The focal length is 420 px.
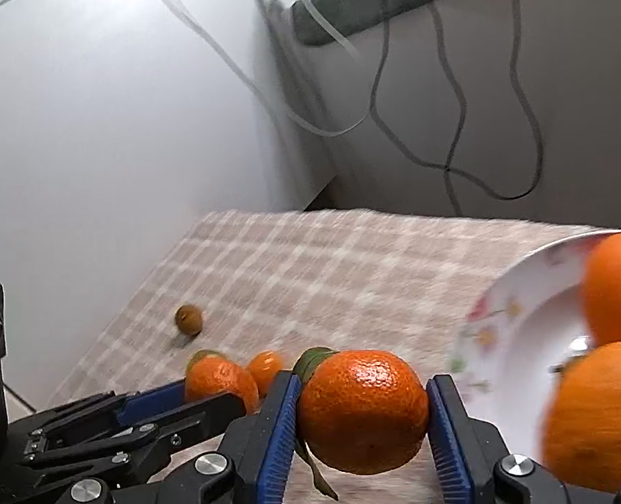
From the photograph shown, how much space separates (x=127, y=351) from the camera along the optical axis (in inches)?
15.08

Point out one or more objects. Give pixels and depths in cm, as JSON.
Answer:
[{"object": "leafy mandarin", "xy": [363, 421], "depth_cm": 10.1}]

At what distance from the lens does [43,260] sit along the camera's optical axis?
1.344 feet

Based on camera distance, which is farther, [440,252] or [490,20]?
[490,20]

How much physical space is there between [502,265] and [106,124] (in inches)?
17.96

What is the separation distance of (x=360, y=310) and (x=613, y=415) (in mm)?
204

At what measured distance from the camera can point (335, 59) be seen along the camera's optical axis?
0.595 m

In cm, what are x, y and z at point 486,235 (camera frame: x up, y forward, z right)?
(1.3, 29.4, 13.0)

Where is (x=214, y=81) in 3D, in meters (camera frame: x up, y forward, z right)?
(0.247, 0.566, -0.143)

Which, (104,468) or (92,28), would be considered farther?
(92,28)

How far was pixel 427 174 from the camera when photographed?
0.622m

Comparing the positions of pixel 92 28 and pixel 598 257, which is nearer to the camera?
pixel 598 257

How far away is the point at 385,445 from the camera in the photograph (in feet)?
0.335

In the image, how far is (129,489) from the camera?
2.93 inches

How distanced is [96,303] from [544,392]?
1.555 ft

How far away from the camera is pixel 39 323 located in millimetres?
407

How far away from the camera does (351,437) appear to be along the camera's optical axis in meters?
0.102

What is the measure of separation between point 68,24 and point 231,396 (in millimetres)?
477
